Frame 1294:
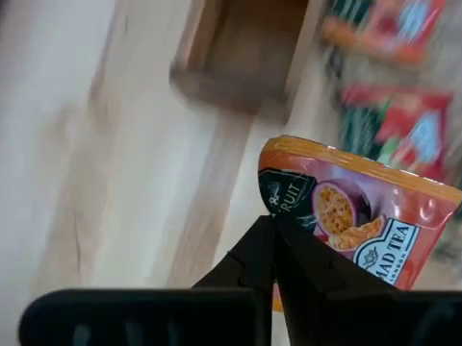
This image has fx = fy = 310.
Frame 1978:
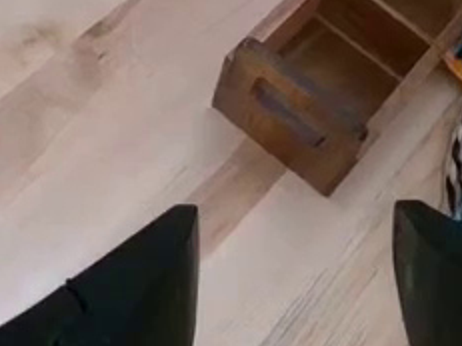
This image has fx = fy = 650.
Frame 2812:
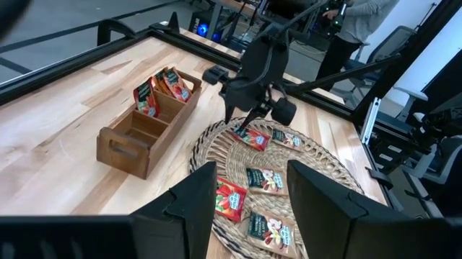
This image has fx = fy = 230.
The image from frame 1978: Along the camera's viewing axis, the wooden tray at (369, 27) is 0.341 m out.
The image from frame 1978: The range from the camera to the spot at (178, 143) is 0.333 m.
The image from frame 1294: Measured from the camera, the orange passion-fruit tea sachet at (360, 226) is 0.105 m away.
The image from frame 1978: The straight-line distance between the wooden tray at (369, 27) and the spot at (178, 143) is 0.118 m.
